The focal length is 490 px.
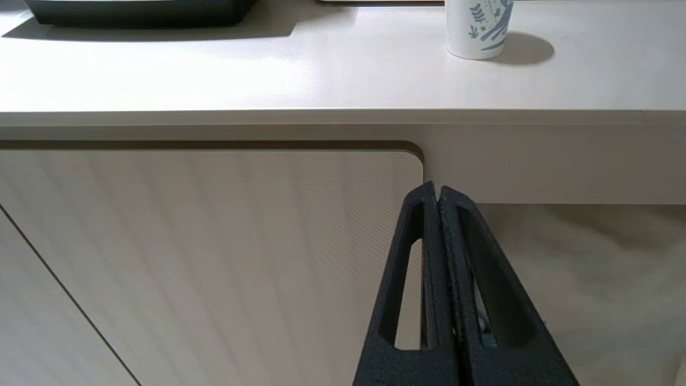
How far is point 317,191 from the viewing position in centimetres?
44.2

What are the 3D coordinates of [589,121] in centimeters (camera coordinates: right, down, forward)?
(19.5, -5.7, 37.1)

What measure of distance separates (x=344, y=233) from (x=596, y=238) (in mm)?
405

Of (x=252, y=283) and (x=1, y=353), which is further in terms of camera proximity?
(x=1, y=353)

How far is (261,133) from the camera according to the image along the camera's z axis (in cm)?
41.8

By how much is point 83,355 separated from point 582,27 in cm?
73.0

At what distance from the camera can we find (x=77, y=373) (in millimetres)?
721

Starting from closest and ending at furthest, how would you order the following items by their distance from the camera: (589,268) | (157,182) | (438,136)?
1. (438,136)
2. (157,182)
3. (589,268)

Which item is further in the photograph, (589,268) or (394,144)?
(589,268)

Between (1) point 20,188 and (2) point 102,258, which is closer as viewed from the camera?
(1) point 20,188

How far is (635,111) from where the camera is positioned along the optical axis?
1.186ft

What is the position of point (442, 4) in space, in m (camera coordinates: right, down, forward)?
(0.112, -0.210, 0.550)

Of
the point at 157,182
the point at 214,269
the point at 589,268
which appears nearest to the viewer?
the point at 157,182

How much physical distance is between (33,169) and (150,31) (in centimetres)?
18.2

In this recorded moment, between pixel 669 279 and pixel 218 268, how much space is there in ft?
1.93

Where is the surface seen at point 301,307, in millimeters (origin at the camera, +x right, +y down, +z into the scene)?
(-45, 129, 557)

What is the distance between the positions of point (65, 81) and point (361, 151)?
0.27 meters

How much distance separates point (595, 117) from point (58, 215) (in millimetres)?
497

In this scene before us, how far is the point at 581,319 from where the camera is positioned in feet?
2.18

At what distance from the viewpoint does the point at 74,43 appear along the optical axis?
1.754 ft

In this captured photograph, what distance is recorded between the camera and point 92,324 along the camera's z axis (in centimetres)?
62.8

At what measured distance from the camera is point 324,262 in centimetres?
50.2

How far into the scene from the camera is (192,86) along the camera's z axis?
1.449ft
